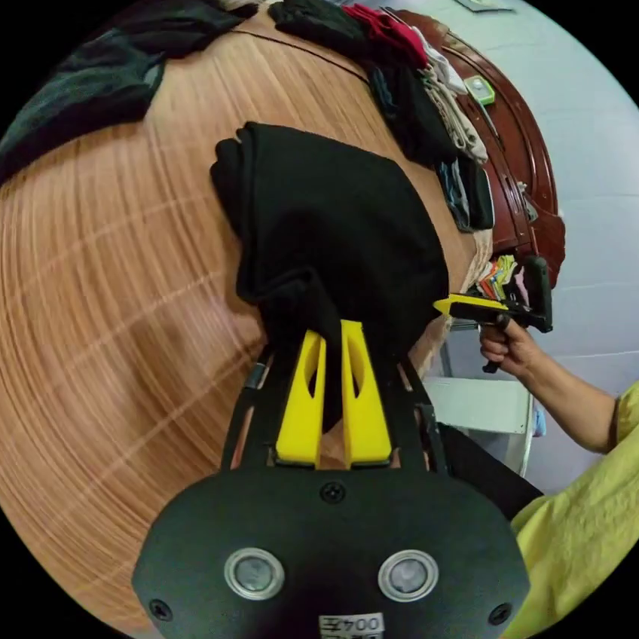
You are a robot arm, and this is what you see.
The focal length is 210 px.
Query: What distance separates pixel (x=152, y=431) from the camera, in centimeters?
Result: ~10.7 cm
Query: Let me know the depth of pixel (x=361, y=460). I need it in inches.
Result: ~2.3 in
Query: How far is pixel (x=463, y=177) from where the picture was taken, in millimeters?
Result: ~539 mm
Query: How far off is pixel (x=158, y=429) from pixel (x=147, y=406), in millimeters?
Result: ~18 mm
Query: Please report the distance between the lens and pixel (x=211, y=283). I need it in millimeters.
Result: ~147 mm
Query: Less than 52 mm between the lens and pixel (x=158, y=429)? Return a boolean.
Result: false
